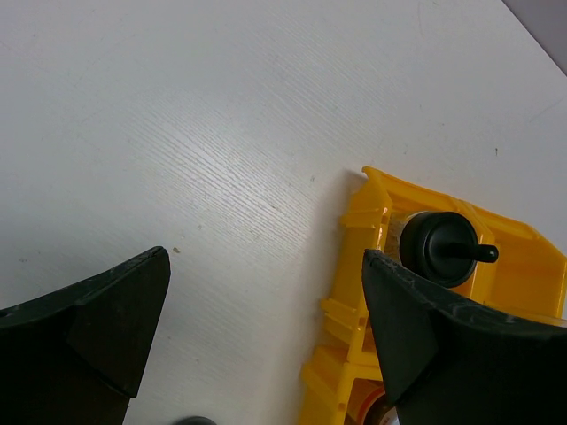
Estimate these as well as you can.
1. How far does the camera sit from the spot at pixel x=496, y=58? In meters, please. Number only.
0.44
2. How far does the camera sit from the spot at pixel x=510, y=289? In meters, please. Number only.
0.42
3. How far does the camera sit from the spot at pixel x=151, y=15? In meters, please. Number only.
0.32
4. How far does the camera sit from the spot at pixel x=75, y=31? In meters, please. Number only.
0.30
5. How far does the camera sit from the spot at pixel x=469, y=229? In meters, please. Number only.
0.28
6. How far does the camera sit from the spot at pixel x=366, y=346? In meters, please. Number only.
0.30
